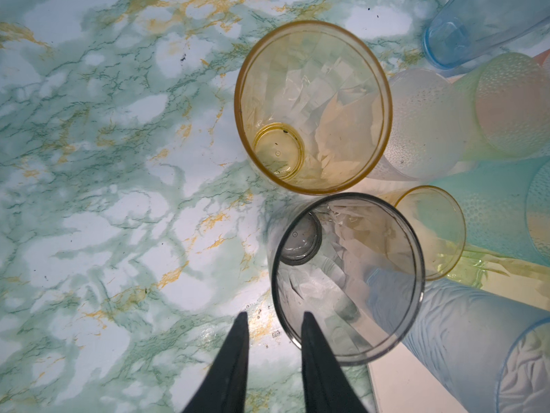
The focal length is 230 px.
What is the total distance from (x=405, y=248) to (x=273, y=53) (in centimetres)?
12.4

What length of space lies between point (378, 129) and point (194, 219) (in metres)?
0.191

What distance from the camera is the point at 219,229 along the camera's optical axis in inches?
9.76

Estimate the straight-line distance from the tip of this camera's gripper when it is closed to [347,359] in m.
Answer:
0.054

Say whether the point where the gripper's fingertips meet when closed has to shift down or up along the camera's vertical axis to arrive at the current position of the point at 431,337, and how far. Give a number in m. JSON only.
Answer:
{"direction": "down", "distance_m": 0.046}

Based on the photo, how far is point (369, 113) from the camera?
13.3 cm

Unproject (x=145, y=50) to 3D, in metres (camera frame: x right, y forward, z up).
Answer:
(-0.134, 0.228, 0.151)

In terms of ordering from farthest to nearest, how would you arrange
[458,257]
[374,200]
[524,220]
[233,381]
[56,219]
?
[56,219], [458,257], [524,220], [374,200], [233,381]

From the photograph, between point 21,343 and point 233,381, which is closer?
point 233,381

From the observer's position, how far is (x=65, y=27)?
0.710ft

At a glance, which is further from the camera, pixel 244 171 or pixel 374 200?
pixel 244 171

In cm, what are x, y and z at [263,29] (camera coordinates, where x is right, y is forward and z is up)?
(-1.3, 24.5, 18.3)

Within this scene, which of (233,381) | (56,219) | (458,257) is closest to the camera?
(233,381)

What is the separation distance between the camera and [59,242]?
0.742ft

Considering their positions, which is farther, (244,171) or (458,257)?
(244,171)

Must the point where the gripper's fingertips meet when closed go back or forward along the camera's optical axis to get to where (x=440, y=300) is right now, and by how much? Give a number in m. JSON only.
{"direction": "forward", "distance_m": 0.087}

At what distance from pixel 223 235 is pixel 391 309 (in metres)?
0.166

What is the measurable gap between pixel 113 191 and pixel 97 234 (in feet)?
0.140

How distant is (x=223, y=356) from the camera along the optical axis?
2.84 inches

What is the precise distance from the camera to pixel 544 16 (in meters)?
0.178

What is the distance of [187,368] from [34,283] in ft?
0.549

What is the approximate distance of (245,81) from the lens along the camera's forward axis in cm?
11.4

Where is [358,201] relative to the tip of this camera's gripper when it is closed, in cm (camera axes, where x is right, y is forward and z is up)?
(4.6, 2.9, 4.8)

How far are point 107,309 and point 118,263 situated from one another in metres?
0.043

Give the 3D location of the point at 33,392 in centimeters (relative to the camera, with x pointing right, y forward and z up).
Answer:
(-22.9, 22.9, -16.3)

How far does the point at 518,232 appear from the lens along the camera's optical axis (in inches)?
6.58

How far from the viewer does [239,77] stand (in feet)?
0.361
